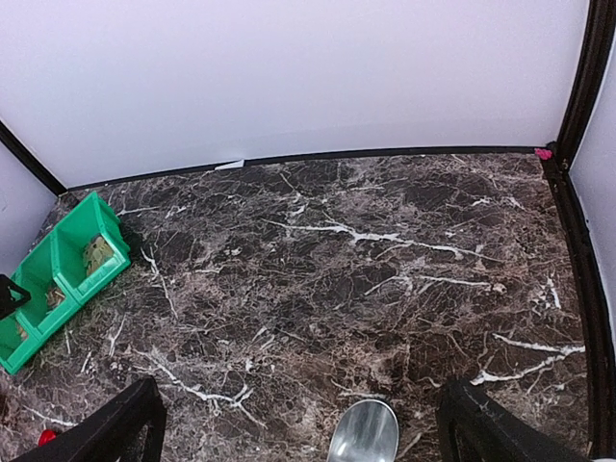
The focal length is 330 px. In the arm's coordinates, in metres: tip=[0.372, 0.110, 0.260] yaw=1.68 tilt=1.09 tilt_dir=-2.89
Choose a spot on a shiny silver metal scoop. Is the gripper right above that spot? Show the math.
Shiny silver metal scoop: at (367, 430)
Going straight down, the gripper lands at: (361, 422)
Error right in the image ≈ 0.004 m
Error up in the image ≈ -0.008 m
Image right, in the arm's axes = (cos(yaw), sin(yaw)) = (cos(1.68), sin(1.68)) = (-0.109, 0.994)
Image up, in the arm's axes = (-sin(yaw), cos(yaw)) = (-0.994, -0.109)
Move = error right × image right + error up × image up = 0.004 × (-0.109, 0.994) + (-0.008) × (-0.994, -0.109) = (0.008, 0.005) m
New position = tip + move = (0.372, 0.110) + (0.008, 0.005) = (0.380, 0.115) m
Length of the move = √(0.008² + 0.005²) = 0.009 m
Lined up (within 0.02 m)? 0.009 < 0.02, so yes
